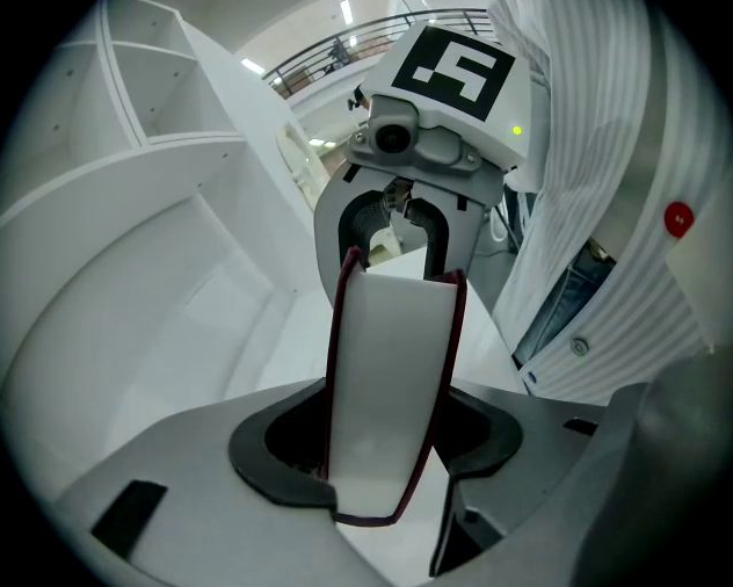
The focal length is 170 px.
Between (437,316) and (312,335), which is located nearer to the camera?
(437,316)

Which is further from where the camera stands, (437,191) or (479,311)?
(479,311)

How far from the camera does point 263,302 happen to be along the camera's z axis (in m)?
0.575

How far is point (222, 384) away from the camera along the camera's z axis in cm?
35.2

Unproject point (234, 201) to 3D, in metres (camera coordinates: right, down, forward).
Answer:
(-0.401, -0.278, 0.429)

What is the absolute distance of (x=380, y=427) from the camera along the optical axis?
79 mm

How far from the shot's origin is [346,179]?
99 mm

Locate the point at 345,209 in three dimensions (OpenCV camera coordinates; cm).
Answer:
(-1.4, -5.2, 10.3)

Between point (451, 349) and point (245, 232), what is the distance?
2.128ft

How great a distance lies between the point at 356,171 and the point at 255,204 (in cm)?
51.3

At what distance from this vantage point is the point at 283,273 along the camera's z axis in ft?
2.015

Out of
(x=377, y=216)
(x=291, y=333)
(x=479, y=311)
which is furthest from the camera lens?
(x=291, y=333)

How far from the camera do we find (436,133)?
2.85 inches

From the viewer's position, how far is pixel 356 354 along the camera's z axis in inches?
3.17

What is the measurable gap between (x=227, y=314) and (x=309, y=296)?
0.290 m

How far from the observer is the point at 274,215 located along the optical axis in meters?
0.475

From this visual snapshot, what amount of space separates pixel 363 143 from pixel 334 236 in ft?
0.193

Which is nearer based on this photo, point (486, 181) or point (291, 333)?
point (486, 181)

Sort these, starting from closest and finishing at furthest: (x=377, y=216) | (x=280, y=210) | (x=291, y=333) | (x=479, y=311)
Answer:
(x=377, y=216) < (x=479, y=311) < (x=280, y=210) < (x=291, y=333)

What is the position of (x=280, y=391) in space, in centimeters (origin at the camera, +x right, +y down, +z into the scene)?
(-4.7, 5.2, 8.2)

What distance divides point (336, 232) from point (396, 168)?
0.174 feet

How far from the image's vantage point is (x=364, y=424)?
3.11 inches

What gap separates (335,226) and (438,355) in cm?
9.3
